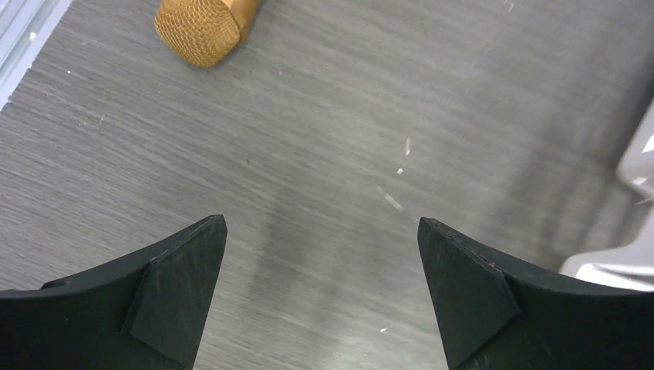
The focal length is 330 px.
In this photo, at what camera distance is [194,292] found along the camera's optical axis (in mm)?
115

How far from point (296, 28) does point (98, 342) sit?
21.9cm

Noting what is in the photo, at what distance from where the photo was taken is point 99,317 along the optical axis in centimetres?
6.7

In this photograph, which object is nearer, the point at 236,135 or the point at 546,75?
the point at 236,135

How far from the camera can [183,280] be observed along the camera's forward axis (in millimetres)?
106

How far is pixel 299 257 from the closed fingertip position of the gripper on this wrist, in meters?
0.06

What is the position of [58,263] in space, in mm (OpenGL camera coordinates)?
(-156, -45, -192)

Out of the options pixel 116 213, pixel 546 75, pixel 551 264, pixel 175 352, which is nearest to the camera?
pixel 175 352

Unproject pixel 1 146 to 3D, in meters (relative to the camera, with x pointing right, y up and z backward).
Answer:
(-0.196, 0.024, -0.199)

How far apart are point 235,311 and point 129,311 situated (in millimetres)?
128

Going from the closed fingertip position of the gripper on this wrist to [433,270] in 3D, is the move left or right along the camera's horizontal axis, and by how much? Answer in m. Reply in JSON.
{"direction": "right", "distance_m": 0.044}

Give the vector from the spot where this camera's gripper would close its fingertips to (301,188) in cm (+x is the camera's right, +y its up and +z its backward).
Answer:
(-1.3, 1.7, -6.5)

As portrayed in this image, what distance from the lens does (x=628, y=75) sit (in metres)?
0.25

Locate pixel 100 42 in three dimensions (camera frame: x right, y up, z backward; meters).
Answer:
(-0.149, 0.095, -0.216)

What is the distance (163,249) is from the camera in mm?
103

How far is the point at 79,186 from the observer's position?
0.656 feet

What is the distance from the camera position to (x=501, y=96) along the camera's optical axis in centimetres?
24.1

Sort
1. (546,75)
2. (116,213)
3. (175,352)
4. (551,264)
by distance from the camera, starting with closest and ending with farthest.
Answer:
(175,352) < (116,213) < (551,264) < (546,75)

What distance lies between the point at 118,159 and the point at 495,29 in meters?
0.28

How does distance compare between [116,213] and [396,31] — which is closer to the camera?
[116,213]

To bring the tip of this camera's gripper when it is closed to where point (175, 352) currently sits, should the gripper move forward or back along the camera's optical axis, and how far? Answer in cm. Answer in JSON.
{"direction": "back", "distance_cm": 4.8}

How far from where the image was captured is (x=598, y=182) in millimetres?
237

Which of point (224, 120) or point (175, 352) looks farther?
point (224, 120)

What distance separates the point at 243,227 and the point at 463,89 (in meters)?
0.18

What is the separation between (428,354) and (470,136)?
147 millimetres

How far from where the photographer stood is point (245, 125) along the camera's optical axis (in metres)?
0.22

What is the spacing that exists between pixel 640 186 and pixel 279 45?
10.53 inches
